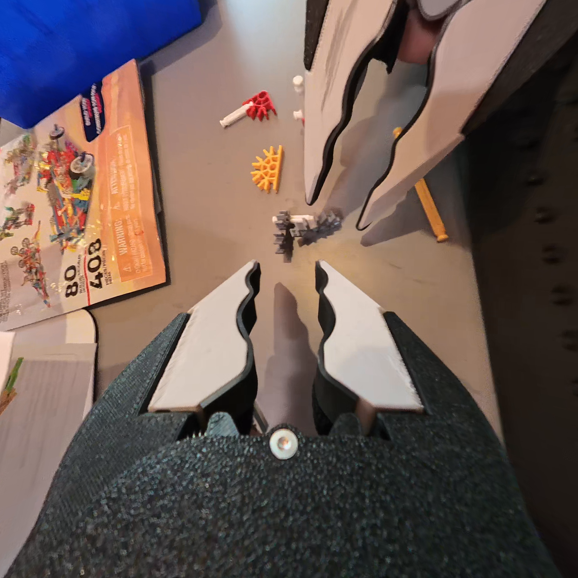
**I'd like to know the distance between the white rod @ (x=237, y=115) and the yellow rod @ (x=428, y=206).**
17.7 cm

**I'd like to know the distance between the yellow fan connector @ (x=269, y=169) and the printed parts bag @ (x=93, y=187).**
18.1 cm

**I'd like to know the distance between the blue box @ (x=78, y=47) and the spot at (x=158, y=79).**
7.6 cm

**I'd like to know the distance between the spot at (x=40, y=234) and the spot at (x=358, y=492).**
36.2 cm

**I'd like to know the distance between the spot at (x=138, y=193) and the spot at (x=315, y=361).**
21.1 cm

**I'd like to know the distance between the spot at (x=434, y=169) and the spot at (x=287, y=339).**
15.5 cm

